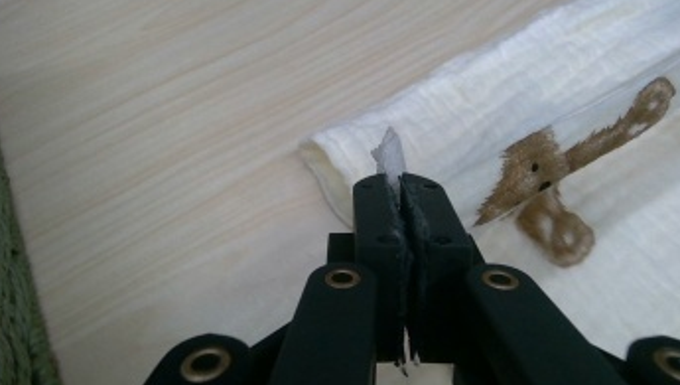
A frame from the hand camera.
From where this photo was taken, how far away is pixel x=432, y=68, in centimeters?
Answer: ~21.7cm.
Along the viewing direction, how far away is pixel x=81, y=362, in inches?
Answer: ~6.4in.
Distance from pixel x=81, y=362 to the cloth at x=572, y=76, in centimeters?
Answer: ~24.3cm.
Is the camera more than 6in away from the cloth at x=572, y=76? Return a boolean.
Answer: True
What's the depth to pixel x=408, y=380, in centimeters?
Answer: ~14.7cm.
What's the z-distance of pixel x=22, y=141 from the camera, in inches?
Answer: ~8.7in.
